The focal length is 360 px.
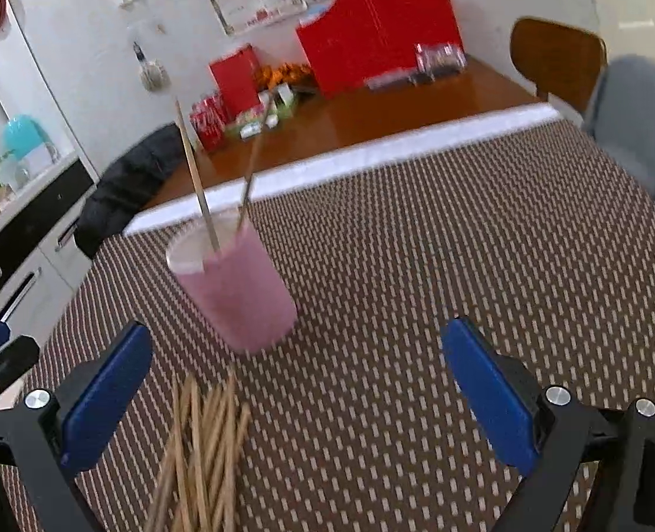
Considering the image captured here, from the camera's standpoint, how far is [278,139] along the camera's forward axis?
74.7 cm

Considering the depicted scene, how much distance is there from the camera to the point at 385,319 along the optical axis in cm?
31.1

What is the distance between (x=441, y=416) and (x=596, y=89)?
1.871ft

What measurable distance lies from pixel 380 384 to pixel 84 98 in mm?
1492

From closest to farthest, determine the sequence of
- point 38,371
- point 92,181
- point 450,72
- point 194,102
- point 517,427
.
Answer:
point 517,427 → point 38,371 → point 450,72 → point 194,102 → point 92,181

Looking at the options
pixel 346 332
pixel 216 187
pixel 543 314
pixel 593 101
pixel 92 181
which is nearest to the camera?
pixel 543 314

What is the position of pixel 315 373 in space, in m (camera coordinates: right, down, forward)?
(-0.009, 0.089, 0.294)

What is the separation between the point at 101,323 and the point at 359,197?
1.311 feet

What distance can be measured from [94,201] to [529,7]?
1370 mm

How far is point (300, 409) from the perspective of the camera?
0.894 feet

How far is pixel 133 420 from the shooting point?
0.305 metres

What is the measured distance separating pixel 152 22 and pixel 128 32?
0.355 feet

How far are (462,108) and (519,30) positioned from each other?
1.541 feet

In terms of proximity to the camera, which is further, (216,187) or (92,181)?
(92,181)

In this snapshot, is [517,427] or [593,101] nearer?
[517,427]

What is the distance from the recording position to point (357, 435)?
0.793ft

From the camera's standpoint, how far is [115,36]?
0.930 metres

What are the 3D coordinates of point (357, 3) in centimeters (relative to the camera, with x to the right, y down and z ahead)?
(8.6, -62.2, 70.6)

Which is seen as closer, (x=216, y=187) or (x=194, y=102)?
(x=216, y=187)

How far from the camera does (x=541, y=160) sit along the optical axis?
0.383 m

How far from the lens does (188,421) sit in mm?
291

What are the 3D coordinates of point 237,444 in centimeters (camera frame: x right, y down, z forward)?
(-6.8, 14.5, 26.0)

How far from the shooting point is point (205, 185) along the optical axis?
69.0cm
